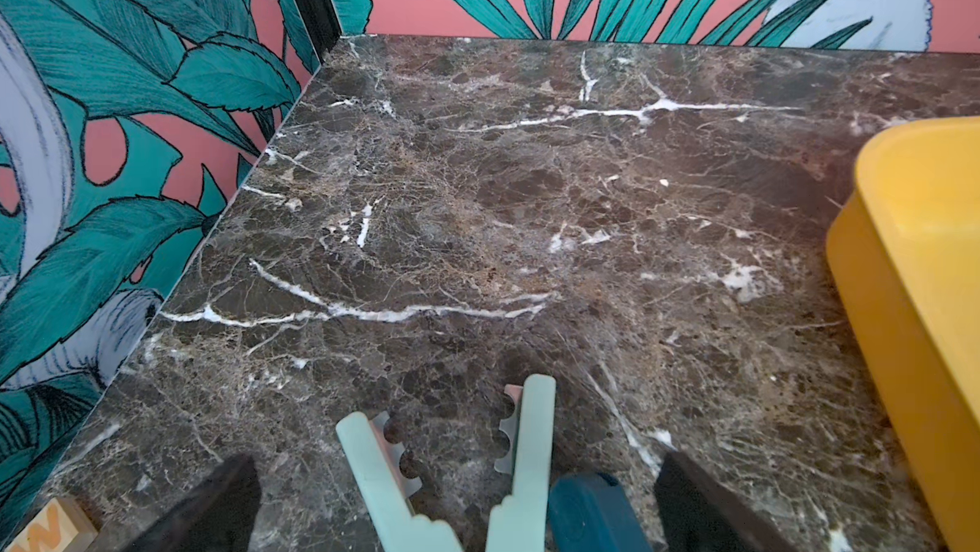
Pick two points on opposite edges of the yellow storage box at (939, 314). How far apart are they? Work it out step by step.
True size: about 18.3 cm
Opposite edges: (939, 119), (939, 527)
Apparent size = 527 - 119 = 408 px
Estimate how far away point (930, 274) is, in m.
0.242
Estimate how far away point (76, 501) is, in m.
0.242
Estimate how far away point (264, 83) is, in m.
0.460
